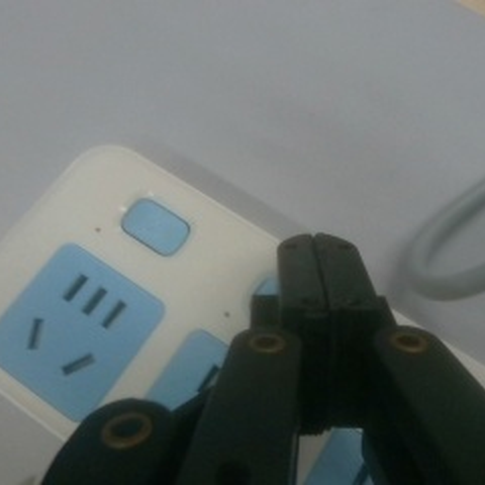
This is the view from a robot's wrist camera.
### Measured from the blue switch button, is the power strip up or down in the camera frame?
down

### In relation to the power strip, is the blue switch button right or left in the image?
right

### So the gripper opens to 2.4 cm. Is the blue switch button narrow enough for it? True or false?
true

